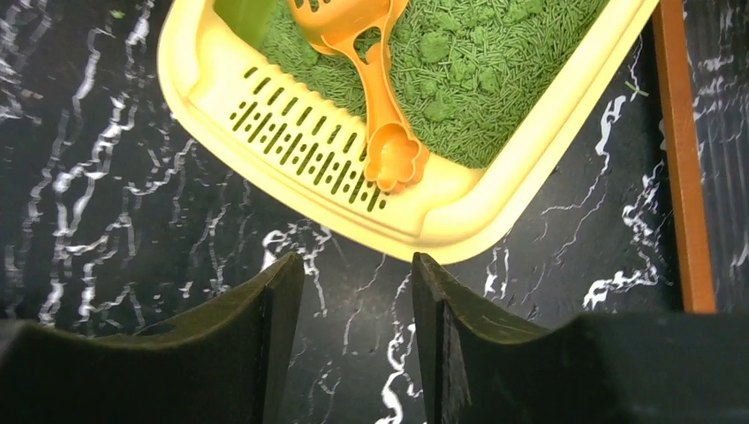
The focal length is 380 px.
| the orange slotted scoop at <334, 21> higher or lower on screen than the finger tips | Higher |
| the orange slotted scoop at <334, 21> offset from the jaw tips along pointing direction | 20cm |
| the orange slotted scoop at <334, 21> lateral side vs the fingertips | Left |
